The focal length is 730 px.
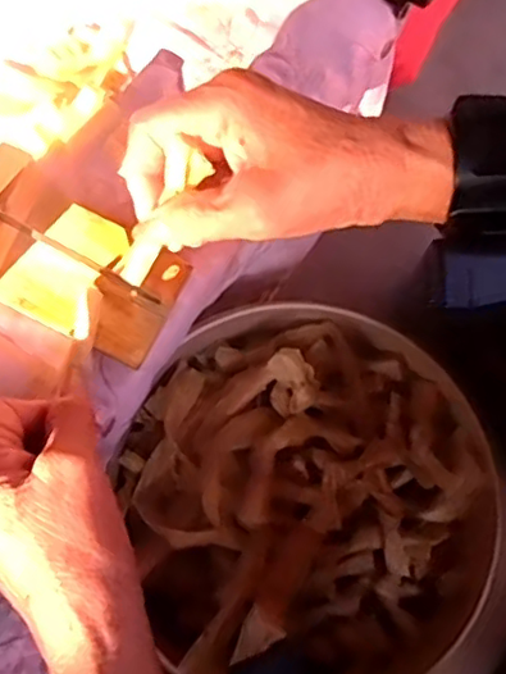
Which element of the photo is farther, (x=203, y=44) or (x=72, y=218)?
(x=203, y=44)

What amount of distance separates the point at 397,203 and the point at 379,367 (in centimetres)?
22.9

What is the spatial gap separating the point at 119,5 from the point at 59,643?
1.095 ft

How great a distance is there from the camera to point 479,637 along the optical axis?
2.355ft

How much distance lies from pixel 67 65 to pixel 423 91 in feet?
1.66

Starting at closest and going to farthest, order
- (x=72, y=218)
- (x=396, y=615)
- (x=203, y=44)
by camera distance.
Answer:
(x=72, y=218)
(x=203, y=44)
(x=396, y=615)

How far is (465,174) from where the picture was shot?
30.6cm

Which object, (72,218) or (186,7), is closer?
(72,218)

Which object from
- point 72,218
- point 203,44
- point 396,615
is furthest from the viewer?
point 396,615

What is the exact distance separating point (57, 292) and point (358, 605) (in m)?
0.29

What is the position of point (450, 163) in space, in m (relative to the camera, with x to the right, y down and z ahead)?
(0.078, -0.070, 0.305)

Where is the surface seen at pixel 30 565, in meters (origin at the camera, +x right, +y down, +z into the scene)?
(-0.084, 0.086, 0.271)

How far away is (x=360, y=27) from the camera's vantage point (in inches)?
16.30

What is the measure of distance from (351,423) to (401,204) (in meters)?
0.23

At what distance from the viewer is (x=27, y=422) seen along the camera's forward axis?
1.059ft

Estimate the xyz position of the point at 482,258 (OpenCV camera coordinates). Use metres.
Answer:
(0.090, -0.032, 0.306)

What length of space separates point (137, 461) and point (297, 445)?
0.11m

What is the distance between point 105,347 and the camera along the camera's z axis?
36.0 cm

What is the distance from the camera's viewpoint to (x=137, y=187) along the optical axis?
32.8cm

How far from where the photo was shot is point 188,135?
1.011 feet

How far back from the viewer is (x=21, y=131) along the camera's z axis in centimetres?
39.0

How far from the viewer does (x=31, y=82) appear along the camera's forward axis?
1.292 feet
